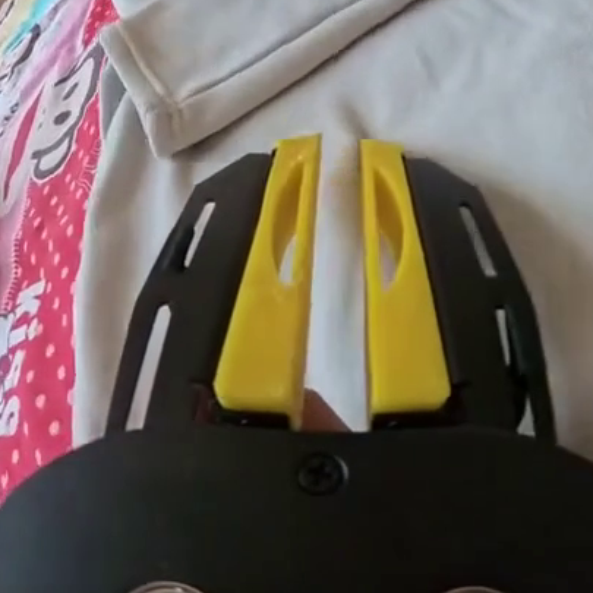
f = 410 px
- Determine the distance from the point at 154,71 to the point at 24,75. Report lengths in centimeters.
- Around 42.3 cm, point to point.
- Okay, the point at 573,85 versus the point at 24,75: which one's closer to the camera?
- That would be the point at 573,85.
- Camera-to-point at 182,319 range in centimeters?
- Close to 8.0 cm.
- Given 47 cm, is the point at 154,71 nearer the camera than that?
- Yes.
